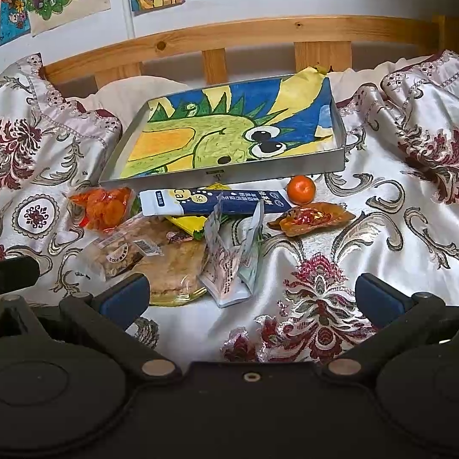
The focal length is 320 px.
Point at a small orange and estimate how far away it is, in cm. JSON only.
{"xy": [301, 189], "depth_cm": 36.3}
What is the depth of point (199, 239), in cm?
31.0
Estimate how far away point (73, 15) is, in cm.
59.7
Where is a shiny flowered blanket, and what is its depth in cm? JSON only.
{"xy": [440, 230], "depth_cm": 26.8}
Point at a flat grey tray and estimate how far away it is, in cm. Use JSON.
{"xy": [334, 162], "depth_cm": 38.4}
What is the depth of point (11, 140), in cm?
44.9
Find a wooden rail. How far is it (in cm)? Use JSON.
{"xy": [249, 30], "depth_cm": 56.8}
